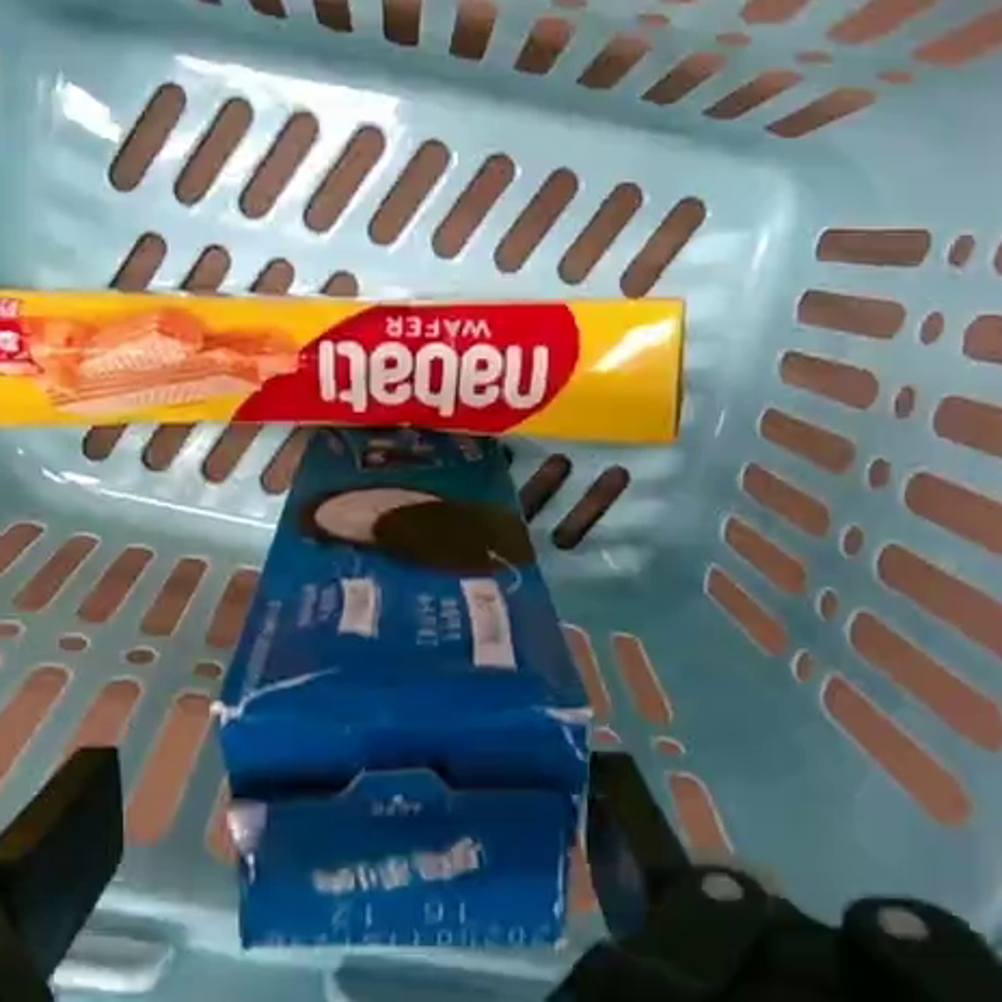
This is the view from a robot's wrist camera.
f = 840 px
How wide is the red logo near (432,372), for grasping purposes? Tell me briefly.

About 2.7 cm, judging by the image.

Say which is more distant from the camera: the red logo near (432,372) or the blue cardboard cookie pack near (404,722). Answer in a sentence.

The red logo is deeper.

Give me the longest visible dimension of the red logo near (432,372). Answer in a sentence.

It's 6.5 cm long.

